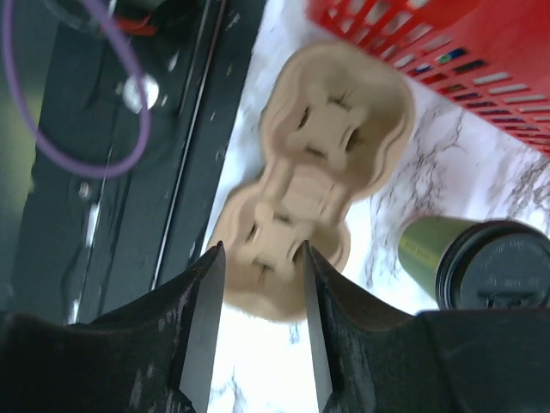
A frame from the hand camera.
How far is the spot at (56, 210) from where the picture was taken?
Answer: The camera is 30.2 cm from the spot at (56, 210).
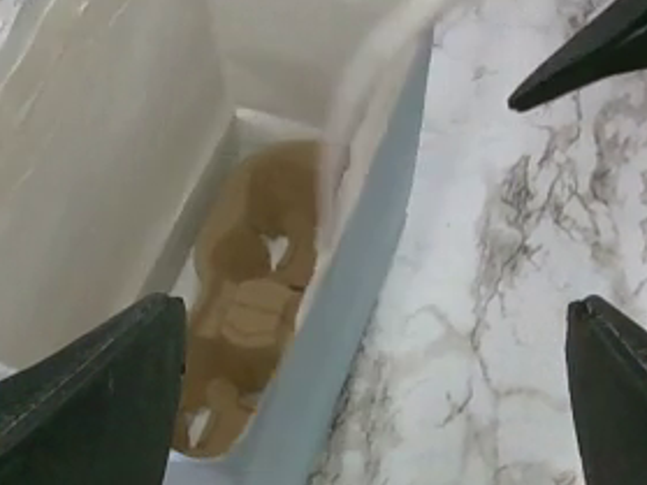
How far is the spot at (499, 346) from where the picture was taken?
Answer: The camera is 52.3 cm from the spot at (499, 346).
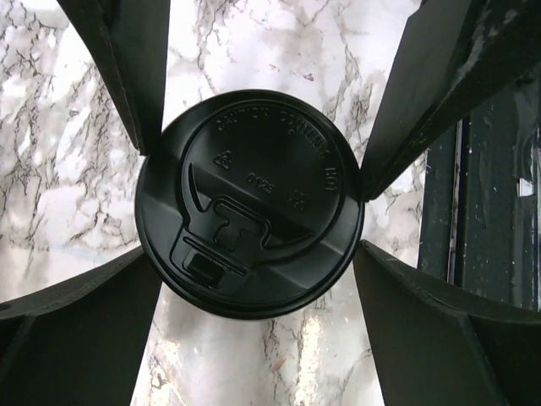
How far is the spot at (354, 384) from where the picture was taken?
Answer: The camera is 22.5 cm from the spot at (354, 384).
